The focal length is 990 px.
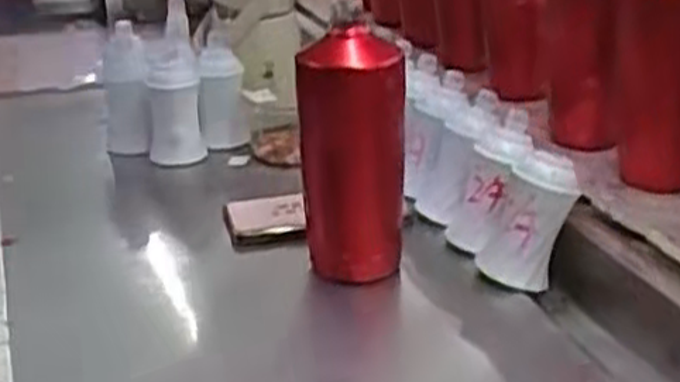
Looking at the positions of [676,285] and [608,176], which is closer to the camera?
[676,285]

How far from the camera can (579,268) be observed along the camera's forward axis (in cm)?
79.6

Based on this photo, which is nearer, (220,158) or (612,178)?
(612,178)

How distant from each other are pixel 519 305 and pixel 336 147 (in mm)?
193

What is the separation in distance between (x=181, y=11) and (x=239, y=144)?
25.1 cm

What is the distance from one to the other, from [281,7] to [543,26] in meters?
0.342

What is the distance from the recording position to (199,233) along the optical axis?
45.18 inches

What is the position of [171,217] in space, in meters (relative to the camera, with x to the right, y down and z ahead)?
(-0.191, 0.031, 1.124)

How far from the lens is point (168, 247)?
1.170 meters

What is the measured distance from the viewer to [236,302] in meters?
1.098

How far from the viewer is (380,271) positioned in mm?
801

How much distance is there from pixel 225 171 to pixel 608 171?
412 millimetres

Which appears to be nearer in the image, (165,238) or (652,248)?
(652,248)

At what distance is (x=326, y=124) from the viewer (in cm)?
75.9

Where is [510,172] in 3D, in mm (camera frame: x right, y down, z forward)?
(138, -15, 803)

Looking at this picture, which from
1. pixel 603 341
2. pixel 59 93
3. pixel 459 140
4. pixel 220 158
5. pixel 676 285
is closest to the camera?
pixel 676 285

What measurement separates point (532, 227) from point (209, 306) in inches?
18.15

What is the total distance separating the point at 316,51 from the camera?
0.761 m

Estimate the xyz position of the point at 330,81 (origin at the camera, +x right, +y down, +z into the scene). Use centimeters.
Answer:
(-0.7, -8.3, 75.4)

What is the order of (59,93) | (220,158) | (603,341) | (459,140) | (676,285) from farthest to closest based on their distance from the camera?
(59,93) → (220,158) → (459,140) → (603,341) → (676,285)

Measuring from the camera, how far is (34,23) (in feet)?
6.405

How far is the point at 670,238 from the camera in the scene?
77.4 cm

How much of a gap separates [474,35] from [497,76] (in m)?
0.094
